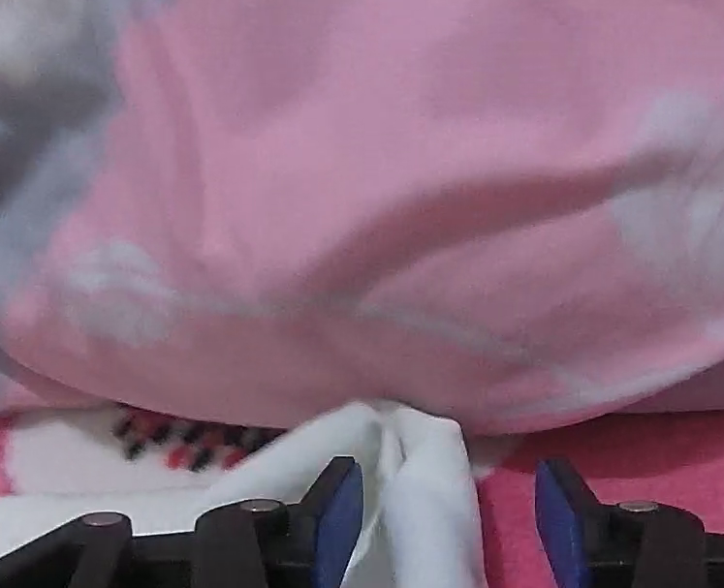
| the point at [429, 466] depth | 0.168 m |
| the point at [578, 205] depth | 0.157 m |
| the point at [363, 209] depth | 0.163 m |
| the point at [175, 139] depth | 0.192 m |
| the point at [208, 237] depth | 0.180 m |
| the point at [171, 366] depth | 0.205 m |
| depth reading for the point at [583, 450] | 0.185 m |
| the point at [578, 205] to the point at [208, 237] dist | 0.090 m |
